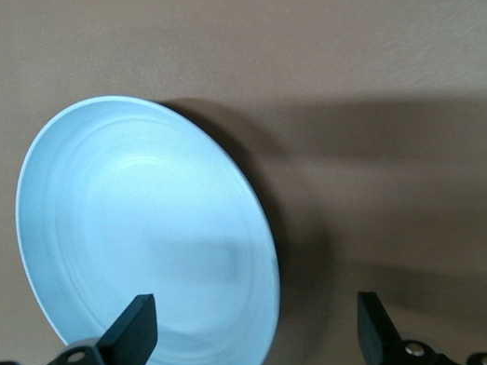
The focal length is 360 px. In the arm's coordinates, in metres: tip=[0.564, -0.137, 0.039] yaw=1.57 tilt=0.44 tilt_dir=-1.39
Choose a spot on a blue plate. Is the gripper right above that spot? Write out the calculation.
Blue plate: pixel (140, 225)
Spot straight below the gripper: (279, 277)
Gap right in the image ≈ -0.111 m
Gap up in the image ≈ 0.007 m
Image right, in the arm's axes = (cos(yaw), sin(yaw)) = (cos(1.57), sin(1.57)) = (0.001, 1.000)
Image up, in the arm's axes = (-sin(yaw), cos(yaw)) = (-1.000, 0.001)
Move = gap right * image right + gap up * image up = -0.111 * (0.001, 1.000) + 0.007 * (-1.000, 0.001) = (-0.007, -0.111) m
New position = tip + move = (0.564, -0.137) + (-0.007, -0.111) = (0.557, -0.248) m
Distance to move = sqrt((-0.007)^2 + (-0.111)^2) = 0.111 m
Lined up (within 0.02 m)? 0.111 >= 0.02, so no
